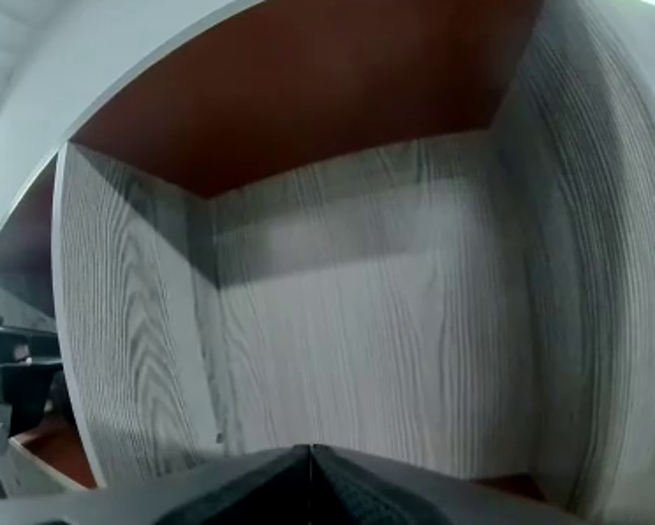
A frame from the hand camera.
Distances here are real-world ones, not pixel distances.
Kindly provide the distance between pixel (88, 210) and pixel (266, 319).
Taking depth into account, pixel (88, 210) and pixel (266, 319) are 144 millimeters apart.
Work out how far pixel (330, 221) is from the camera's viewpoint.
The estimated depth of pixel (330, 221) from the camera is 201 millimeters.
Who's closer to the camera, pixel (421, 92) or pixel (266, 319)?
The nearer to the camera, of pixel (421, 92) and pixel (266, 319), is pixel (421, 92).
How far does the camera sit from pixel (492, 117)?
Pixel (492, 117) lies at roughly 167 millimeters from the camera.
